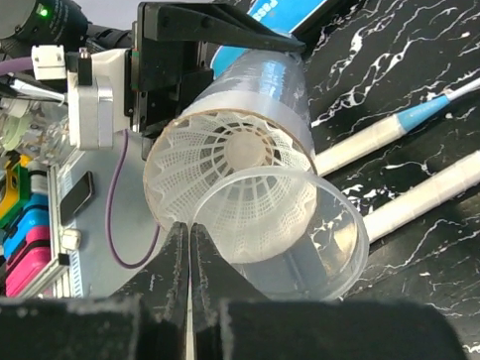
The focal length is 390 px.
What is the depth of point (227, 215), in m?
0.163
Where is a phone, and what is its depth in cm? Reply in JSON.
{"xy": [74, 202], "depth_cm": 91.6}
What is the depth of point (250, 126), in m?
0.179
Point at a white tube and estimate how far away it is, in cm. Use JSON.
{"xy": [477, 166], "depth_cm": 35.1}
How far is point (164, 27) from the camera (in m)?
0.259
